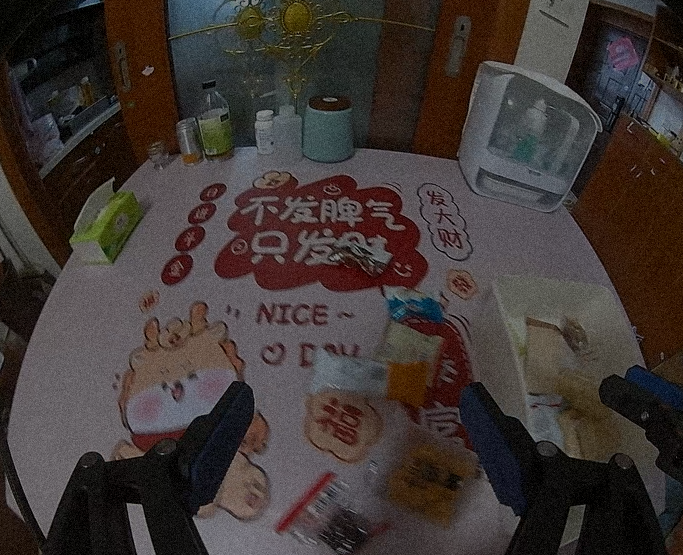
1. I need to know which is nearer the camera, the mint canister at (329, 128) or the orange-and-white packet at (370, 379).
orange-and-white packet
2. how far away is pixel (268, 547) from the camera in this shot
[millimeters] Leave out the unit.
200
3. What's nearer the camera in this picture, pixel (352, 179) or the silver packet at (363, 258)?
silver packet at (363, 258)
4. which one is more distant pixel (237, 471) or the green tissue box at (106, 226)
green tissue box at (106, 226)
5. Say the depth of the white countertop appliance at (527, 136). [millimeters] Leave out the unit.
480
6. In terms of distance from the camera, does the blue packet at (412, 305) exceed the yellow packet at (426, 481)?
yes
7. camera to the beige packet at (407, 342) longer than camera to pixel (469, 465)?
yes
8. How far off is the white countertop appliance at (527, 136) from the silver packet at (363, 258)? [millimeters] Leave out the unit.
439
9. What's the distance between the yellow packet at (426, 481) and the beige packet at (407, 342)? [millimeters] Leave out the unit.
164
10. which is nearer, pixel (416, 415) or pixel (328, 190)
pixel (416, 415)
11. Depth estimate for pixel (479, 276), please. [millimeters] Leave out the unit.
438
